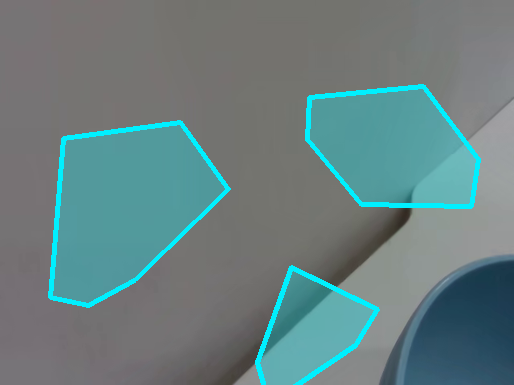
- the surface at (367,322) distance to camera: 39 centimetres.
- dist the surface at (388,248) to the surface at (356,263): 5 centimetres.
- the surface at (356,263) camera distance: 49 centimetres.
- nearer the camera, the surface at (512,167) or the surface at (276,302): The surface at (276,302).
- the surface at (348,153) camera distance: 39 centimetres.
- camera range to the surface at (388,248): 45 centimetres.
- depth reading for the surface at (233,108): 28 centimetres.
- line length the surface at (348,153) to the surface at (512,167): 23 centimetres.
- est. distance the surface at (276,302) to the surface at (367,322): 8 centimetres.
